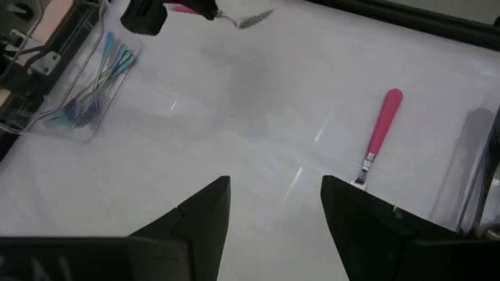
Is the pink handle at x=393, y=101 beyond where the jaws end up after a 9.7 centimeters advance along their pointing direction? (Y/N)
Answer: Y.
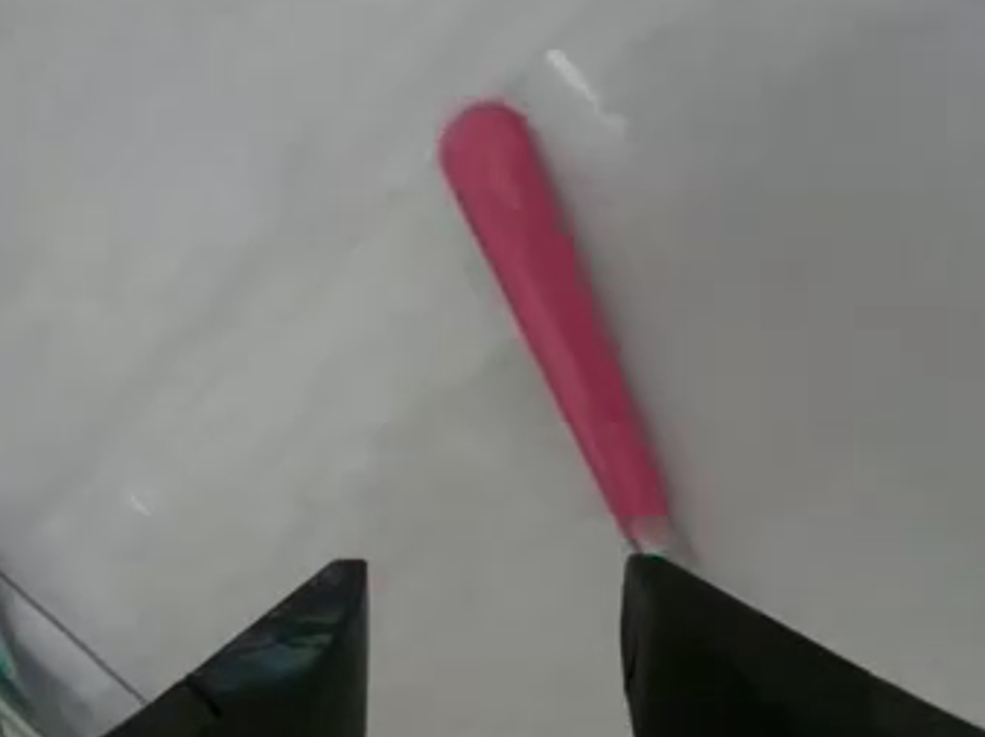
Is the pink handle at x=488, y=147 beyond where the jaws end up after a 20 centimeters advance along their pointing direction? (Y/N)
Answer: N.
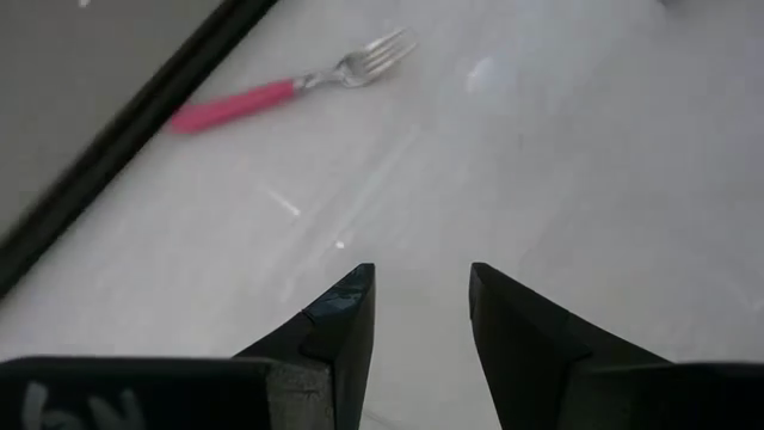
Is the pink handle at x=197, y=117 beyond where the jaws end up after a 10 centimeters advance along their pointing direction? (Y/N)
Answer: Y.
